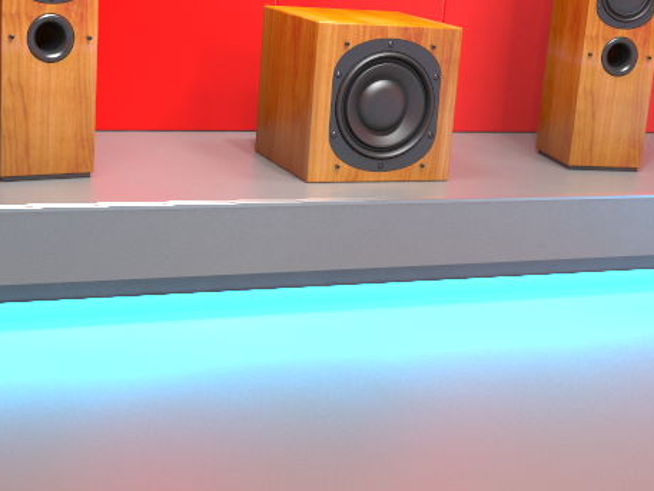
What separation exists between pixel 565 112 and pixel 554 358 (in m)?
0.90

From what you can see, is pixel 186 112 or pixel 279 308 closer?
pixel 279 308

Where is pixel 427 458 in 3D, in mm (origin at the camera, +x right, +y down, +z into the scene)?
(164, 348, 2067)

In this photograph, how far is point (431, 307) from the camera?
2.86 meters

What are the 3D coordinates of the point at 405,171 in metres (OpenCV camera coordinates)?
(0.18, -0.17, 2.94)

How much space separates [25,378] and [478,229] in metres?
1.08

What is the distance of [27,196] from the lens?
2.54m

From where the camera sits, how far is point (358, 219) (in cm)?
273

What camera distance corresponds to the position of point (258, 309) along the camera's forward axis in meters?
2.75

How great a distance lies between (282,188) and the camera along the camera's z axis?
9.14 ft

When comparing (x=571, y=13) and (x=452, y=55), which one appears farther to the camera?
(x=571, y=13)

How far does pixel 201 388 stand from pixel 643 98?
5.05 feet

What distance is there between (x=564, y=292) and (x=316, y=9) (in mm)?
911

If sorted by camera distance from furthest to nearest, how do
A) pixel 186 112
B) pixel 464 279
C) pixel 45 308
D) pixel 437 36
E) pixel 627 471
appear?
pixel 186 112
pixel 464 279
pixel 437 36
pixel 45 308
pixel 627 471

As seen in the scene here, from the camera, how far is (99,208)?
2.49 metres

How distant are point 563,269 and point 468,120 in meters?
0.65

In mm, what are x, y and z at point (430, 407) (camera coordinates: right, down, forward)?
(186, 291, 2281)

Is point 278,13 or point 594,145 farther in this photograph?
point 594,145

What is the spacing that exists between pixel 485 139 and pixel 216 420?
168 cm

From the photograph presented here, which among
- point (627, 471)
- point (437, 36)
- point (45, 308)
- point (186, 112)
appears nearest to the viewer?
point (627, 471)

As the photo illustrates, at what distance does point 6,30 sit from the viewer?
256 cm

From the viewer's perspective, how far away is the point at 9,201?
2.49 m

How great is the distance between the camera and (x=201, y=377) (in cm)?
235
